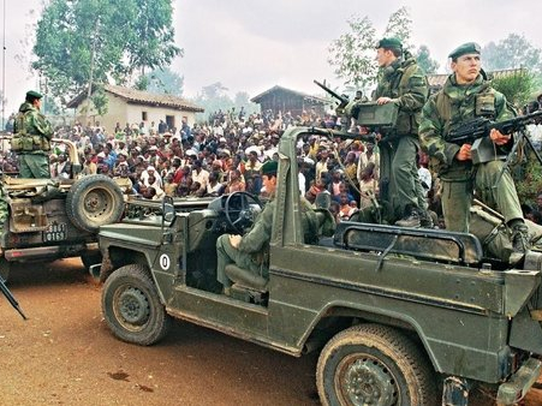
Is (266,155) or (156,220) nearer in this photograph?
(156,220)

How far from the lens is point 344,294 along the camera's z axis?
3.62 meters

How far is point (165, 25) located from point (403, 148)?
3430 cm

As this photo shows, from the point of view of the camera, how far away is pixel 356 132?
463cm

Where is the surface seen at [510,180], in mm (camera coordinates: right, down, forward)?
(1579, -147, 3795)

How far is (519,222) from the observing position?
3586 mm

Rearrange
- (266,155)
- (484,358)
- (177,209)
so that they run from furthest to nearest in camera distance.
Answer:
(266,155) > (177,209) > (484,358)

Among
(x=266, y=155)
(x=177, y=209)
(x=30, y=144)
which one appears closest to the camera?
(x=177, y=209)

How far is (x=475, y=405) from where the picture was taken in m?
4.03

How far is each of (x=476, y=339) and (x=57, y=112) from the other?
121 ft

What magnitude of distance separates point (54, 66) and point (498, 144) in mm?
33302

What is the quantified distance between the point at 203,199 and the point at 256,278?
186cm

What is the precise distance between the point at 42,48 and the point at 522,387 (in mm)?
34284

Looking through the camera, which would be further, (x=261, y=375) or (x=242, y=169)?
(x=242, y=169)

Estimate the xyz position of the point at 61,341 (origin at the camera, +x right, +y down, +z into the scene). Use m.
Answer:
(-1.91, 1.27, 5.30)

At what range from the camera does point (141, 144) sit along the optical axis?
67.1 feet

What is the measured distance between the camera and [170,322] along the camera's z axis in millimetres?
5077

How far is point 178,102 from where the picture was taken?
33.8m

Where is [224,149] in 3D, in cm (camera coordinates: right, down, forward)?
(-124, -141, 1526)

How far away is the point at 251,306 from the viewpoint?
419 centimetres

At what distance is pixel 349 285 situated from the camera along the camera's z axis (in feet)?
11.8

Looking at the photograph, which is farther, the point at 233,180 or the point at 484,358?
the point at 233,180

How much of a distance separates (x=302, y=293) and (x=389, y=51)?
2.15 m
